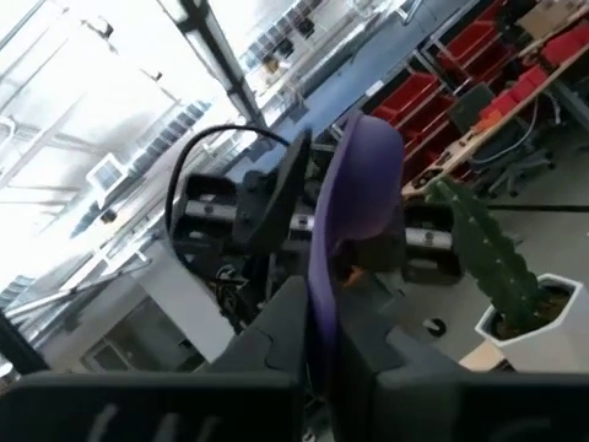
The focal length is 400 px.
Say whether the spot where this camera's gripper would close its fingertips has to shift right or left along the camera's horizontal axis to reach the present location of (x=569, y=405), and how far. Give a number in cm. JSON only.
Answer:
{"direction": "right", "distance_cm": 2.2}

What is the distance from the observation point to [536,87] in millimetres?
3024

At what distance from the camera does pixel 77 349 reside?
179.72 inches

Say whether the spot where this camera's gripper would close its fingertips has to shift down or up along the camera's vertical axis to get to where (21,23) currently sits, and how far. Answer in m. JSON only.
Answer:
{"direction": "up", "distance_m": 1.171}

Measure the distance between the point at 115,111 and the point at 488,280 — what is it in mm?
3640

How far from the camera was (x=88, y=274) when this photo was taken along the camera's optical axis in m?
4.552

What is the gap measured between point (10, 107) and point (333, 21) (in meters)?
3.576

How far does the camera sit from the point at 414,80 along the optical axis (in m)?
4.392

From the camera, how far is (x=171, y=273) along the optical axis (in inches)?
186.82

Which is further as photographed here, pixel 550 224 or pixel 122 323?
pixel 122 323

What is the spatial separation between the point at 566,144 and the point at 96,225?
4851 mm

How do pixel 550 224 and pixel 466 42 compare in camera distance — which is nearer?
pixel 550 224

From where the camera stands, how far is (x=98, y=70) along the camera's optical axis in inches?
117.01

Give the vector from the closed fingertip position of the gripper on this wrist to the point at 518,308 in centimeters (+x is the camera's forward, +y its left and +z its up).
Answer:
(41.4, -28.1, -9.2)

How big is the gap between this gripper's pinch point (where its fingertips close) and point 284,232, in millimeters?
112

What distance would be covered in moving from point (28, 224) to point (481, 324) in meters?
4.152

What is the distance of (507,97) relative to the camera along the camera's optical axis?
304.3cm

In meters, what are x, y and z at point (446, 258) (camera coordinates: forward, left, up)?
(0.255, -0.094, -0.023)

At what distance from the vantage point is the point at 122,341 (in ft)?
15.068

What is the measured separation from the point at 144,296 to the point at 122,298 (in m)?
0.283

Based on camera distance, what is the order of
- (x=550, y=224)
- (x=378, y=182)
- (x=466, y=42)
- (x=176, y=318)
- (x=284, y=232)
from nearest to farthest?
1. (x=378, y=182)
2. (x=284, y=232)
3. (x=550, y=224)
4. (x=466, y=42)
5. (x=176, y=318)

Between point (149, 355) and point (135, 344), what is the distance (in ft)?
0.686

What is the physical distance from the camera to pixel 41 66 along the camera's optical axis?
8.373ft

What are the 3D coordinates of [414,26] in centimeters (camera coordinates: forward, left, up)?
(500.3, -145.9, 238.7)

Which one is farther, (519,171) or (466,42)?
(466,42)

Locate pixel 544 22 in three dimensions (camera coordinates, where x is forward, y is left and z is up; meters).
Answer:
(3.230, -1.931, 1.539)

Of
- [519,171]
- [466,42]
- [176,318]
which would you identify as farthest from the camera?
[176,318]
